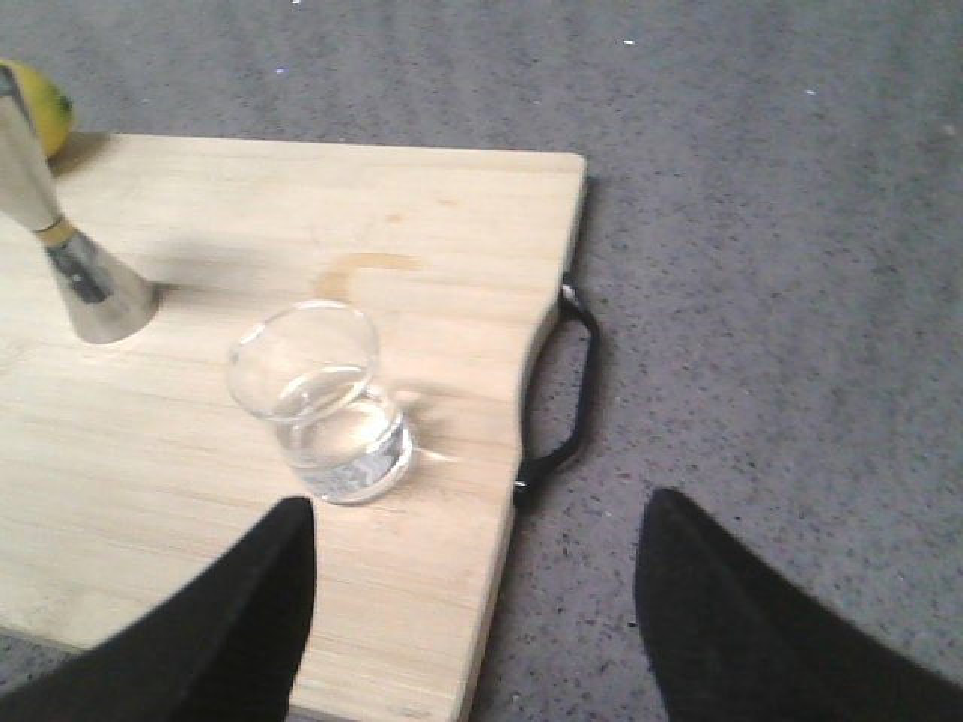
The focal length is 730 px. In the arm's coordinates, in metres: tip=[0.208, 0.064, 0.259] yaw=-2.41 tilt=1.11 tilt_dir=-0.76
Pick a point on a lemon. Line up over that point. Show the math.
Lemon: at (51, 109)
Spot straight below the gripper: below the picture
Offset right in the picture ~ -0.248 m
Offset up in the picture ~ 0.323 m
Picture right, in the arm's axes = (cos(yaw), sin(yaw)) = (cos(-2.41), sin(-2.41)) = (-0.744, -0.668)
Picture up, in the arm's axes = (-sin(yaw), cos(yaw)) = (0.668, -0.744)
Move = offset right * picture right + offset up * picture up = -0.248 * (-0.744, -0.668) + 0.323 * (0.668, -0.744) = (0.400, -0.075) m
Target = tip + move = (0.208, 0.064) + (0.400, -0.075) = (0.608, -0.011) m
Distance to move = sqrt(0.400**2 + (-0.075)**2) = 0.407 m
Lined up to begin with (within 0.02 m)? 0.407 >= 0.02, so no
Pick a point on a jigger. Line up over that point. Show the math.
Jigger: at (109, 300)
Spot straight below the gripper: below the picture
Offset right in the picture ~ -0.184 m
Offset up in the picture ~ 0.188 m
Picture right, in the arm's axes = (cos(yaw), sin(yaw)) = (cos(-2.41), sin(-2.41)) = (-0.744, -0.668)
Picture up, in the arm's axes = (-sin(yaw), cos(yaw)) = (0.668, -0.744)
Move = offset right * picture right + offset up * picture up = -0.184 * (-0.744, -0.668) + 0.188 * (0.668, -0.744) = (0.262, -0.017) m
Target = tip + move = (0.208, 0.064) + (0.262, -0.017) = (0.470, 0.047) m
Distance to move = sqrt(0.262**2 + (-0.017)**2) = 0.263 m
Lined up to begin with (within 0.02 m)? 0.263 >= 0.02, so no
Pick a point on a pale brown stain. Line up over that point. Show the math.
Pale brown stain: at (333, 285)
Spot straight below the gripper: below the picture
Offset right in the picture ~ -0.088 m
Offset up in the picture ~ 0.199 m
Picture right, in the arm's axes = (cos(yaw), sin(yaw)) = (cos(-2.41), sin(-2.41)) = (-0.744, -0.668)
Picture up, in the arm's axes = (-sin(yaw), cos(yaw)) = (0.668, -0.744)
Move = offset right * picture right + offset up * picture up = -0.088 * (-0.744, -0.668) + 0.199 * (0.668, -0.744) = (0.198, -0.089) m
Target = tip + move = (0.208, 0.064) + (0.198, -0.089) = (0.406, -0.025) m
Distance to move = sqrt(0.198**2 + (-0.089)**2) = 0.217 m
Lined up to begin with (within 0.02 m)? 0.217 >= 0.02, so no
